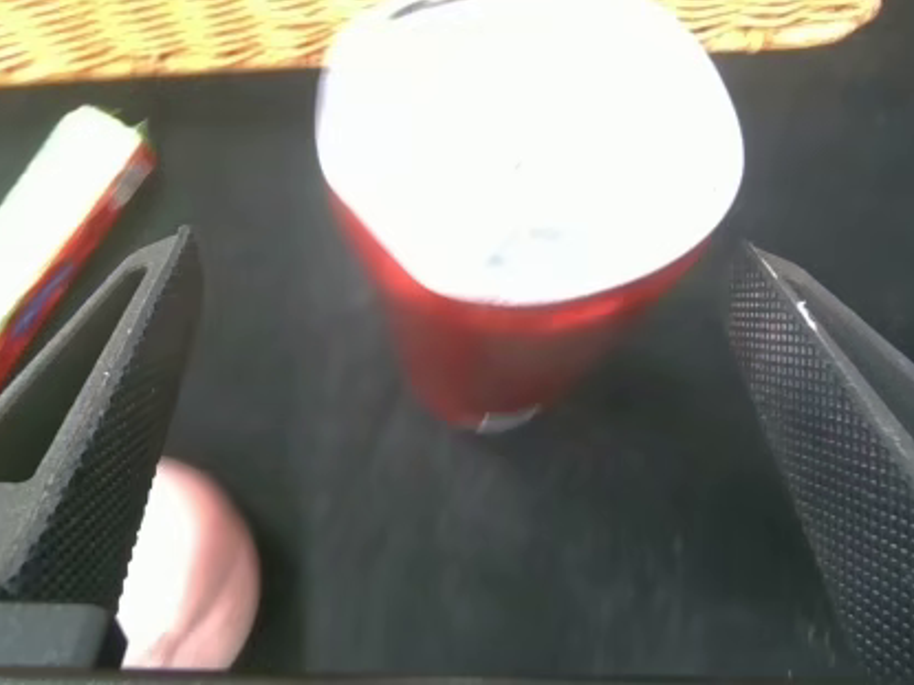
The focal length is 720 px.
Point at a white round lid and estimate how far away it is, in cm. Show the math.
Position in the image: (531, 153)
Endpoints: (354, 208), (704, 53)
Apparent span = √((704 - 354)² + (208 - 53)²) = 383 px
True span ≈ 5.8 cm
Distance from the camera = focal length × true span / apparent span = 720 × 5.8 / 383 = 10.9 cm
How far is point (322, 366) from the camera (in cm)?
24.0
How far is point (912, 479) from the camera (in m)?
0.079
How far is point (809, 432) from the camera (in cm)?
10.0
